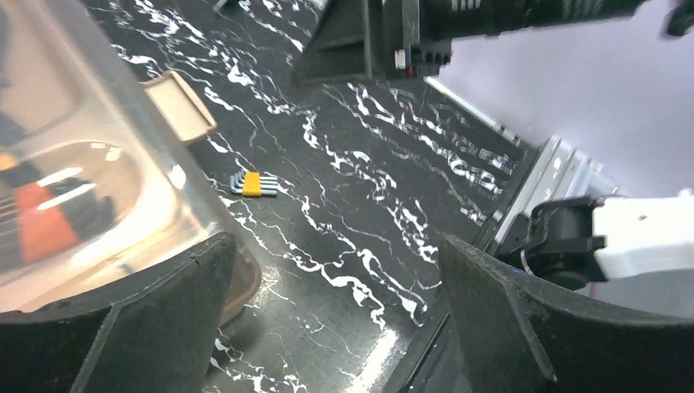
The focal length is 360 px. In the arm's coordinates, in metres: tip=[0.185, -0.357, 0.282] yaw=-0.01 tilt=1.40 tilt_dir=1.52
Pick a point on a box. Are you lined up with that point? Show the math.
Box: at (82, 180)
Where the gripper would land if lowered straight down: (281, 337)
Gap right in the picture ≈ -0.137 m
Gap up in the picture ≈ 0.053 m
Picture right, in the arm's axes = (cos(yaw), sin(yaw)) = (cos(-0.01), sin(-0.01)) = (1.000, -0.010)
Picture up, in the arm's axes = (-sin(yaw), cos(yaw)) = (0.010, 1.000)
Move = gap right · picture right + gap up · picture up = -0.137 · (1.000, -0.010) + 0.053 · (0.010, 1.000) = (-0.136, 0.054) m
Target = tip + move = (0.185, -0.357) + (-0.136, 0.054) = (0.049, -0.303) m
Length of the move = √((-0.136)² + 0.054²) = 0.146 m
Lined up (within 0.02 m)? 0.146 ≥ 0.02, so no
